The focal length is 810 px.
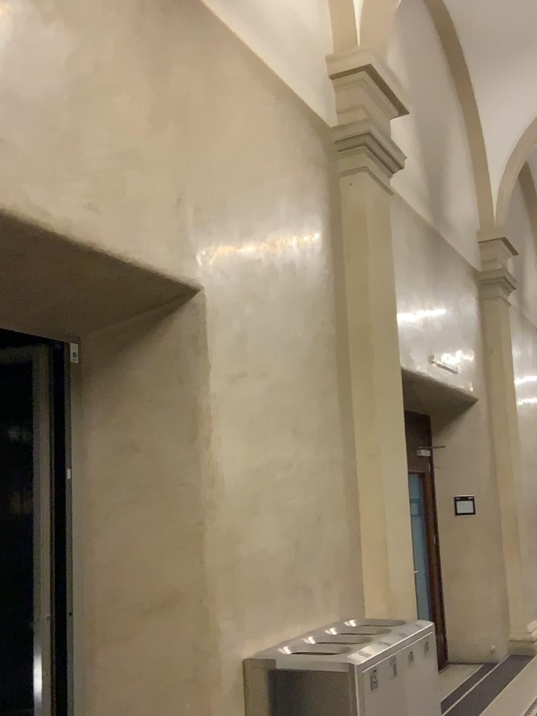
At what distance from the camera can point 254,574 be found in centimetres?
402

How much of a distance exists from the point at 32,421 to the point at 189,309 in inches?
36.9

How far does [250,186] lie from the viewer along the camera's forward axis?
4492mm

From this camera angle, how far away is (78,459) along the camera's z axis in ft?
12.5

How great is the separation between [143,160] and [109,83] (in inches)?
13.2

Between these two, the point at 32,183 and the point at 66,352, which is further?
the point at 66,352

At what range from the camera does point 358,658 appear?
3.63 m

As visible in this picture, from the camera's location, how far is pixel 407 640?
4236 millimetres

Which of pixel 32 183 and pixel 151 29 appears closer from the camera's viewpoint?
pixel 32 183

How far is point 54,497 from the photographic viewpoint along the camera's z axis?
378 centimetres

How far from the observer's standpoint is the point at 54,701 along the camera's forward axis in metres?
3.61

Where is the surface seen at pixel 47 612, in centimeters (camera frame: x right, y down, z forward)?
(-100, 116, 367)

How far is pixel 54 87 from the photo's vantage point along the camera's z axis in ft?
10.2

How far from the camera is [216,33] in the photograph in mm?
4312

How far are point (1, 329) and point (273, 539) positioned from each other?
1.73 meters

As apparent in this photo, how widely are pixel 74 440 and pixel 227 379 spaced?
78cm

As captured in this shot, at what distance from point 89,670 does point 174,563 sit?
0.62 metres

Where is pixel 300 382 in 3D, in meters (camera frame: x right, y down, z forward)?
(0.19, 0.15, 4.78)

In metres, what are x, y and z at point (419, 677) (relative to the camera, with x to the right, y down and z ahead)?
(0.83, 1.76, 4.37)

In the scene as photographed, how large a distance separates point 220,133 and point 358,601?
2832mm
